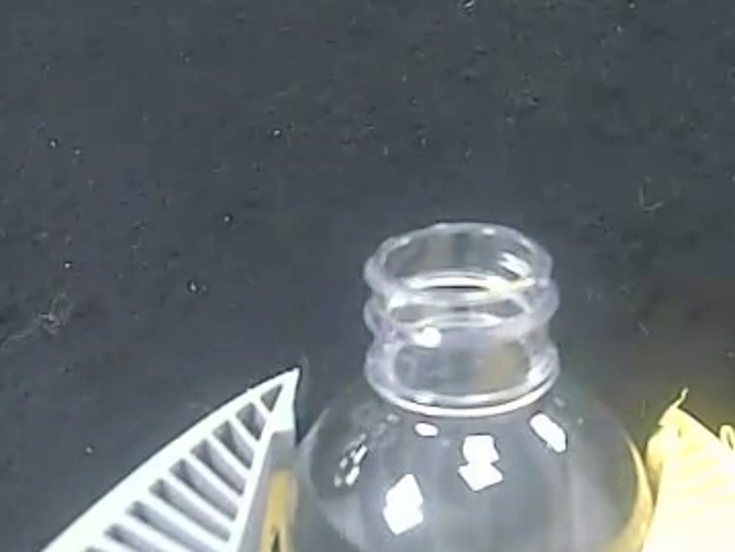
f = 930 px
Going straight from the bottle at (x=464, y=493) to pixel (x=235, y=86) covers 8 inches.
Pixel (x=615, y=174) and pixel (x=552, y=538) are 6 inches apart.
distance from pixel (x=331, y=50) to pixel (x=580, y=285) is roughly 4 inches
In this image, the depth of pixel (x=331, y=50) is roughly 11 inches.
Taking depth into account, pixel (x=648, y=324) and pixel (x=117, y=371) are 6 inches apart.
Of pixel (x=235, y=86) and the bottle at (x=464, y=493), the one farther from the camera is pixel (x=235, y=86).
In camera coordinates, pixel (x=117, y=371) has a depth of 10 inches.
